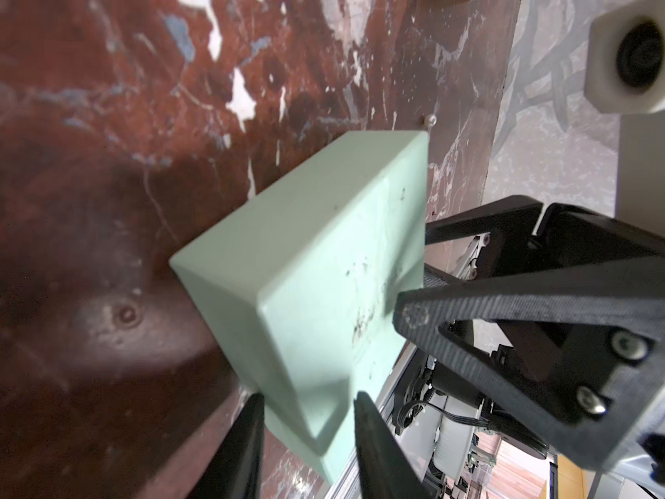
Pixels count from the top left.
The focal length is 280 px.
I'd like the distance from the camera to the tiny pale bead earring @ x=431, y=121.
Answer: It's roughly 20.2 centimeters from the lens.
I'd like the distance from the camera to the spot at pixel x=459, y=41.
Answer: It's roughly 22.9 centimeters from the lens.
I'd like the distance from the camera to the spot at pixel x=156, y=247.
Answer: It's roughly 6.7 centimeters from the lens.
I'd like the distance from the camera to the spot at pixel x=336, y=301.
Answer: It's roughly 7.6 centimeters from the lens.
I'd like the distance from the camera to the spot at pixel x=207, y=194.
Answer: It's roughly 7.5 centimeters from the lens.
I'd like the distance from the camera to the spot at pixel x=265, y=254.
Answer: It's roughly 6.3 centimeters from the lens.
